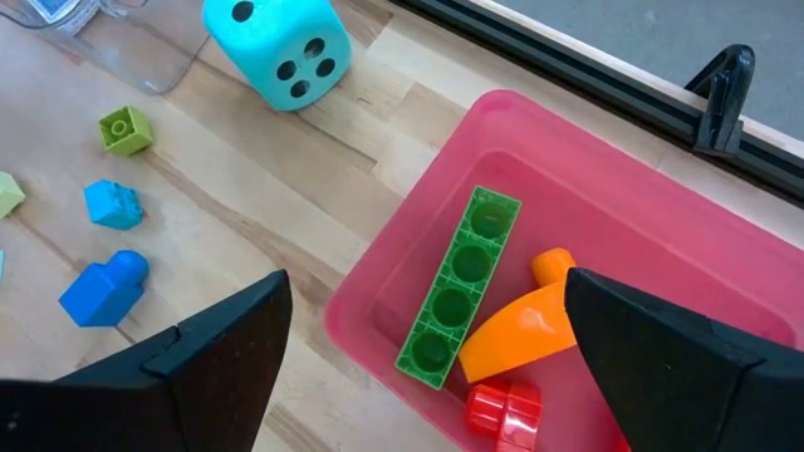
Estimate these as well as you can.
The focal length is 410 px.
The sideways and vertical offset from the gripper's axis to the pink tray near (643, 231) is 6.3 inches right and 1.9 inches down.
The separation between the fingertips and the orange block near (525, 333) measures 6.2 inches.
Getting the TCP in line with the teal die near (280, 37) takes 3.6 inches left and 3.1 inches up.
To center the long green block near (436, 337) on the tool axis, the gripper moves 0.5 inches right and 3.9 inches down.
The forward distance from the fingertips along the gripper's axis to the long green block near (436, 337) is 4.6 inches.
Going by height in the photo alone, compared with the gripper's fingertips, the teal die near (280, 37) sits higher.
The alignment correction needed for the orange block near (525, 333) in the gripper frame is 2.6 inches right and 3.6 inches down.
